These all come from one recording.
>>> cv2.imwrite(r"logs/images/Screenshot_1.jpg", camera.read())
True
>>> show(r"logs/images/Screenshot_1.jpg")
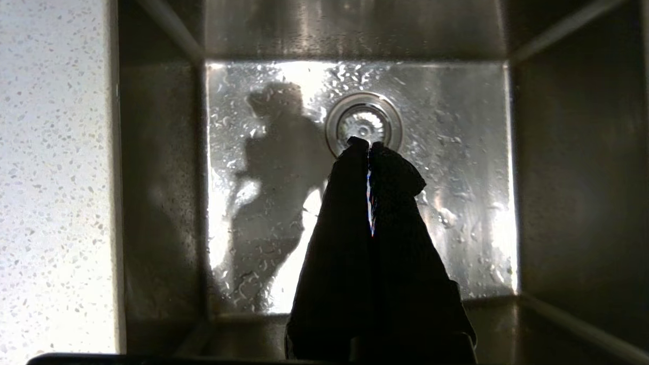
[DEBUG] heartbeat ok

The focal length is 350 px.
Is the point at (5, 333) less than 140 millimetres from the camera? no
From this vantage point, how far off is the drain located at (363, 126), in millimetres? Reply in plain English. 517 millimetres, roughly.
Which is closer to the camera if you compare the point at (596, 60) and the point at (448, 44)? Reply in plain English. The point at (596, 60) is in front.
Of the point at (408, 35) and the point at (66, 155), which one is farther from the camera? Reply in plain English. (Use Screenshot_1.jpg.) The point at (408, 35) sits farther back.
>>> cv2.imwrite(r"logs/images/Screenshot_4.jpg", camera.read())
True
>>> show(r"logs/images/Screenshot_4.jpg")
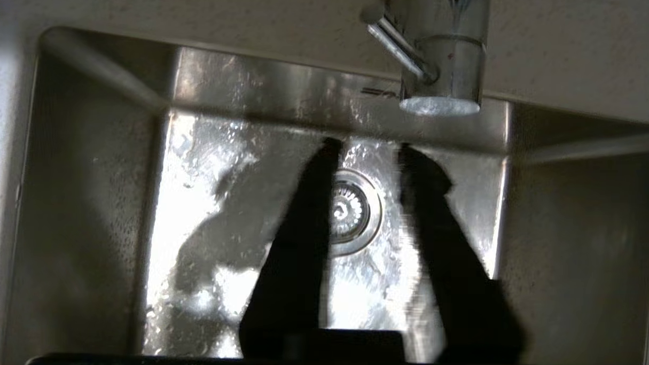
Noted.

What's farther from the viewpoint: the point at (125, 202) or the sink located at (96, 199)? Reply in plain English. It's the point at (125, 202).
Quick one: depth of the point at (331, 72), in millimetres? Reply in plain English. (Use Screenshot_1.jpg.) Maybe 510 millimetres.
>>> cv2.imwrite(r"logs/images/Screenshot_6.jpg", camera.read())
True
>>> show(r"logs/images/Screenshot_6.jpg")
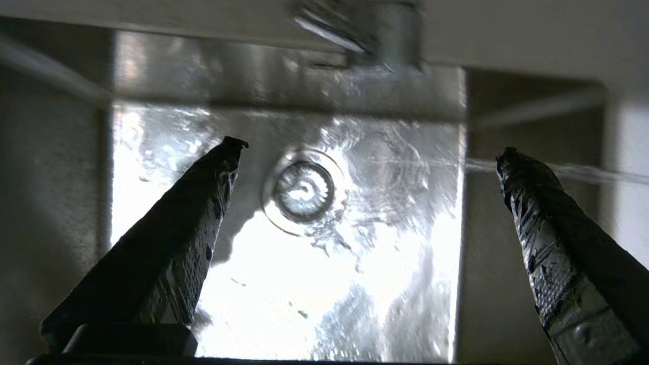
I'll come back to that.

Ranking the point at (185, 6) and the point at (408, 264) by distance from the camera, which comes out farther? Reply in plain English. The point at (408, 264), it's more distant.
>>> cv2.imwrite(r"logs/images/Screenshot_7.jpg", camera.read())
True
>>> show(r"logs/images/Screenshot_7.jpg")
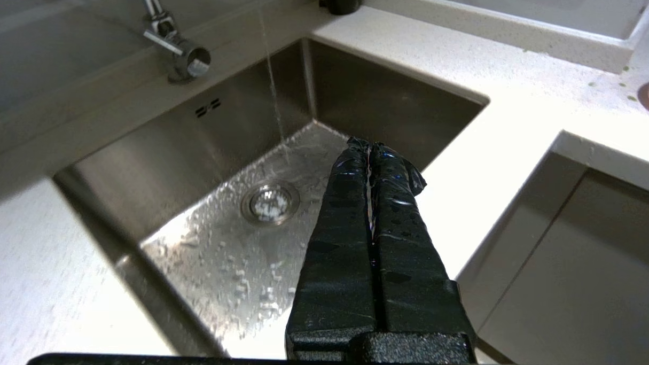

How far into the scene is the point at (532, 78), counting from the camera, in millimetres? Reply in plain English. Somewhere near 515 millimetres.
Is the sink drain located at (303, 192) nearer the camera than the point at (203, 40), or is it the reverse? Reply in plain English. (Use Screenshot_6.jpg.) The point at (203, 40) is closest.
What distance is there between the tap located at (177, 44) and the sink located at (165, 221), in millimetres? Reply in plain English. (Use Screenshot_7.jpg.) Close to 321 millimetres.
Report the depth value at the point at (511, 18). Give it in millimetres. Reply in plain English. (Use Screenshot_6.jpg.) 288 millimetres.
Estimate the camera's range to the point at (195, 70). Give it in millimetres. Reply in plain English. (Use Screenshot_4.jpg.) I'd estimate 302 millimetres.
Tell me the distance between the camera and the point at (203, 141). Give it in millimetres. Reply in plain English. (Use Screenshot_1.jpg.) It's about 502 millimetres away.
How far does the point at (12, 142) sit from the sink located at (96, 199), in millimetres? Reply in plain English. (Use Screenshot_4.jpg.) roughly 107 millimetres
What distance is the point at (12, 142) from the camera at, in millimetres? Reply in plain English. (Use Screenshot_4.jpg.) Looks like 223 millimetres.
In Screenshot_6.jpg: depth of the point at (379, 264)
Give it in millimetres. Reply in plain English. The depth is 493 millimetres.
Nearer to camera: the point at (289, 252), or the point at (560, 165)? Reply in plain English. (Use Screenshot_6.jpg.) The nearer one is the point at (560, 165).
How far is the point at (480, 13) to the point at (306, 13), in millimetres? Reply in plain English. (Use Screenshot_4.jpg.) The distance is about 127 millimetres.
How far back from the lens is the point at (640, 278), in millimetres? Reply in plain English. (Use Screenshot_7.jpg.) Roughly 490 millimetres from the viewpoint.
